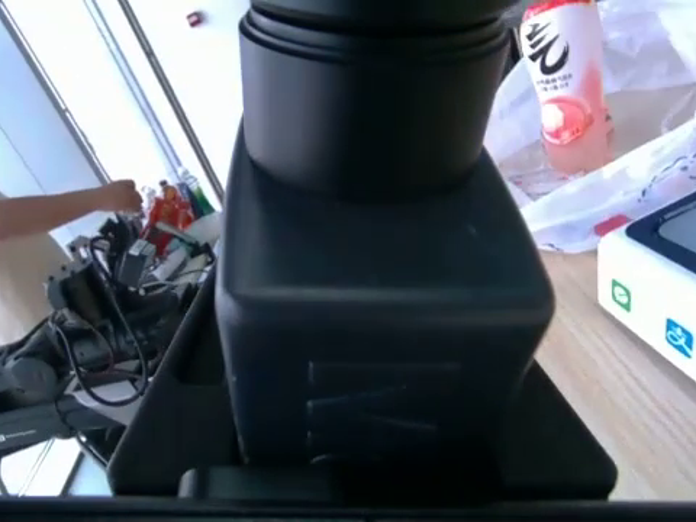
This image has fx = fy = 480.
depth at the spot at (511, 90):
56.0 centimetres
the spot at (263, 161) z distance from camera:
6.5 centimetres
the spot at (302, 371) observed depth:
5.7 centimetres
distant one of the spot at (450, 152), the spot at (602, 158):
the spot at (602, 158)
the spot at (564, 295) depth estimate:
36.7 centimetres
